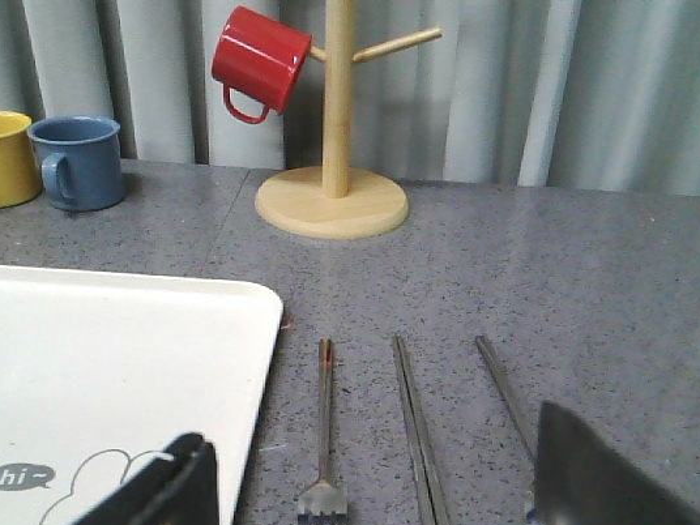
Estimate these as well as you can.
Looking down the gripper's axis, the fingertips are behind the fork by 171mm.
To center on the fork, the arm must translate left.
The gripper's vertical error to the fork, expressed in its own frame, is 142mm down.
